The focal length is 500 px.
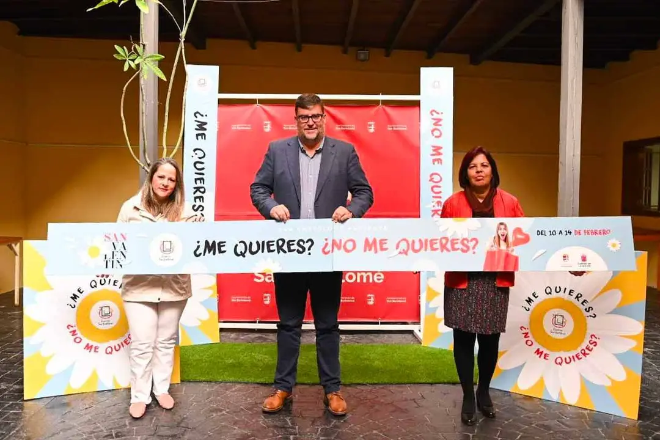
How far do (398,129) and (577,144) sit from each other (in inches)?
59.4

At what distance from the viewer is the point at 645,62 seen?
22.8 ft

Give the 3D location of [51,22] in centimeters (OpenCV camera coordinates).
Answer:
(-353, -250, 631)

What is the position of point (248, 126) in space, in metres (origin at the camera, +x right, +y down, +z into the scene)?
(-0.69, -0.80, 4.22)

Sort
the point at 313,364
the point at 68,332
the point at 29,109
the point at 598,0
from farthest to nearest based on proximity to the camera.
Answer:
1. the point at 29,109
2. the point at 598,0
3. the point at 313,364
4. the point at 68,332

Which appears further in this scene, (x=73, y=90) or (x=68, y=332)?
(x=73, y=90)

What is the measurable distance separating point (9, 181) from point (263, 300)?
4143 mm

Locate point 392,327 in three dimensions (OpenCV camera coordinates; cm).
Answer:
(54, 93, 431)

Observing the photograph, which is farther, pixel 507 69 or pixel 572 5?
pixel 507 69

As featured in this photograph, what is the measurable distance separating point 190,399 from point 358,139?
8.01 feet

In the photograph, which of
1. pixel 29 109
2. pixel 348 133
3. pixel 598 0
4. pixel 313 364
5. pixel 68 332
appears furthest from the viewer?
pixel 29 109

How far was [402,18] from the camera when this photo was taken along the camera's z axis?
606 centimetres

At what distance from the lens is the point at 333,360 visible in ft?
8.47

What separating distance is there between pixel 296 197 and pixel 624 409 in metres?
2.03

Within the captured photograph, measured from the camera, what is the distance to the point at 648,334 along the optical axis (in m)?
4.36

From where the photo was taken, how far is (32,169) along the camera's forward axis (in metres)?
6.68

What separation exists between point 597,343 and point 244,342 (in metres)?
2.56

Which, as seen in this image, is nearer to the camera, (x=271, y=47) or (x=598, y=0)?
(x=598, y=0)

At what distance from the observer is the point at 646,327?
4.63m

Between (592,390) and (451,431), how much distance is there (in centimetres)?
85

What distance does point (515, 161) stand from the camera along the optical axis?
7.78 metres

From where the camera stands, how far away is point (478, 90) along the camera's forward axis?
7.64m

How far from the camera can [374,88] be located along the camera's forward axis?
7.34 meters
